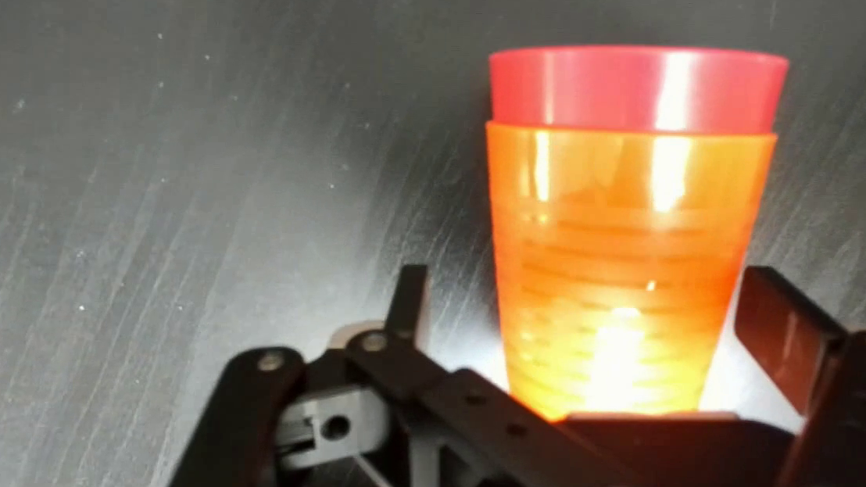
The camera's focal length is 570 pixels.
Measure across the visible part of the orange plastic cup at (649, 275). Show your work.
Physical span ≈ 6.2 cm
Edge pixels: (496, 269), (736, 279)
Span in pixels = √((736 - 496)² + (279 - 269)²) = 240 px
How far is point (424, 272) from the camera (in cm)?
14.8
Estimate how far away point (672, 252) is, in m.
0.132
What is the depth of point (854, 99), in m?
0.198
